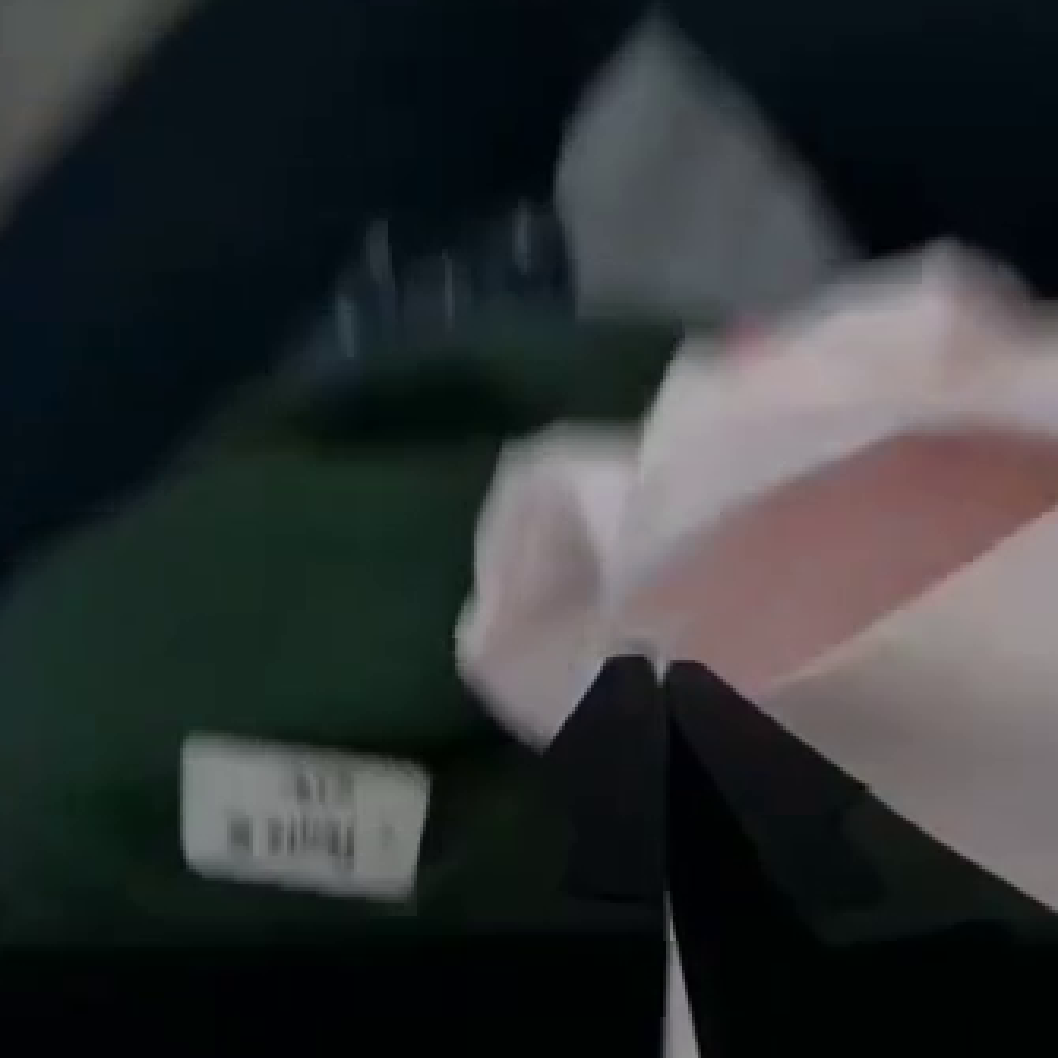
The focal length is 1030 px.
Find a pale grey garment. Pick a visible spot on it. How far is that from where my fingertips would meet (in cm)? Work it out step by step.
Where the fingertips would meet: at (671, 712), depth: about 11.0 cm
Pale grey garment: at (705, 228), depth: about 31.1 cm
Ahead = object depth - fingertip depth = 31.1 - 11.0 = 20.1 cm
Right of the fingertips: about 2.9 cm
Down from the fingertips: about -11.2 cm
Total distance = sqrt(ahead^2 + right^2 + down^2) = sqrt(20.1^2 + 2.9^2 + (-11.2)^2) = 23.2 cm
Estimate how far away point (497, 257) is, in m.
0.317
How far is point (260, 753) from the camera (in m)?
0.203
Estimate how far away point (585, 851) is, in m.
0.066
